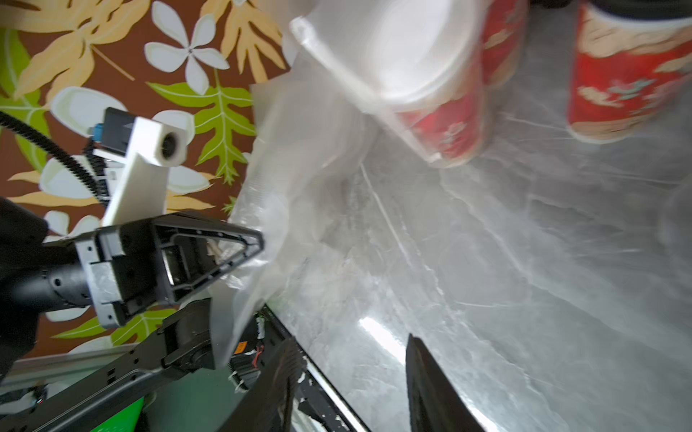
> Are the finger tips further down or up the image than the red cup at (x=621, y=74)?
down
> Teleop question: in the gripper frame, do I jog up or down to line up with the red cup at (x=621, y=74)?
up
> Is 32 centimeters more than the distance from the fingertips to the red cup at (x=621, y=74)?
yep
